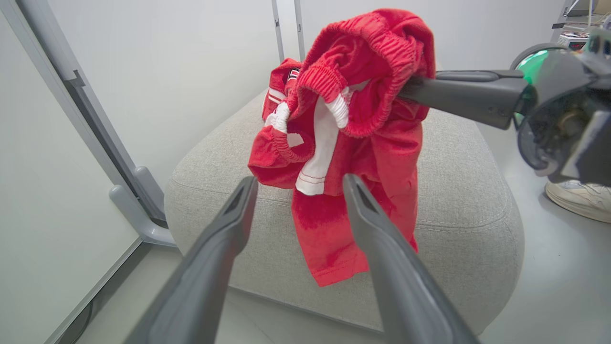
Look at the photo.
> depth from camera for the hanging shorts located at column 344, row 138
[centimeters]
About 17.3 centimeters
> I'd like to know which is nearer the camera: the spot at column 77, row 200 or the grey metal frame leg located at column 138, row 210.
The spot at column 77, row 200
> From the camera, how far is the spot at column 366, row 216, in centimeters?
About 7.8 centimeters
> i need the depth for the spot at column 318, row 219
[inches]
About 9.0 inches
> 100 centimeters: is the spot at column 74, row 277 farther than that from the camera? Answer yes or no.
No
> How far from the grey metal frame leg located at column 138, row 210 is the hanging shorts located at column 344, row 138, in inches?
About 26.2 inches
